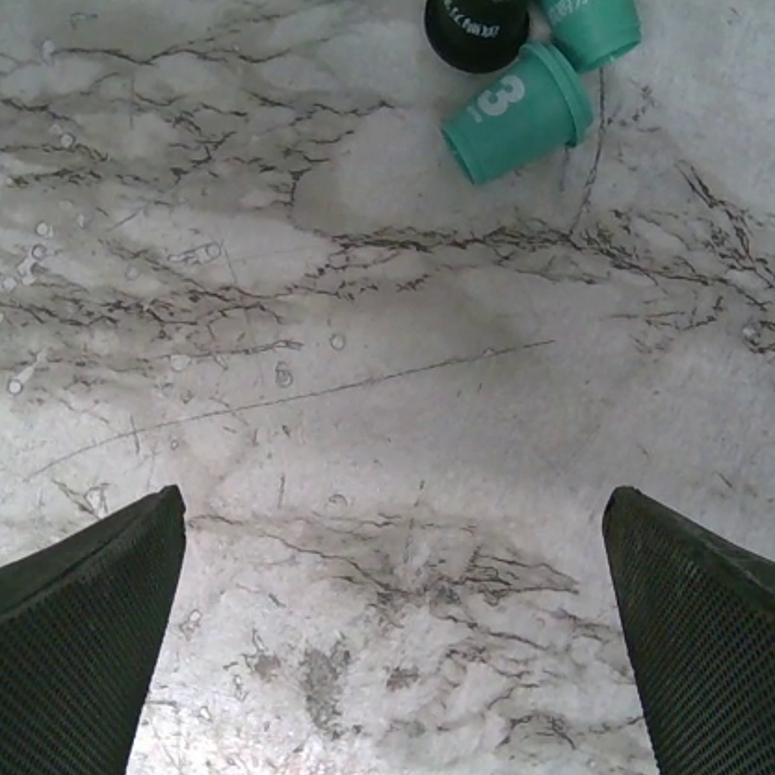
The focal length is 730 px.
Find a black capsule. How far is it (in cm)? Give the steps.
Position in the image: (478, 12)
Endpoints: (426, 23), (528, 23)
Size in pixels = 528 − 426 = 102 px
Physical size ≈ 3.4 cm
Depth = focal length × physical size / size in pixels = 730 × 3.4 / 102 = 24.3 cm
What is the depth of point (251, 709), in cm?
24.9
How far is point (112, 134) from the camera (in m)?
0.254
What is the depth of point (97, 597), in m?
0.107
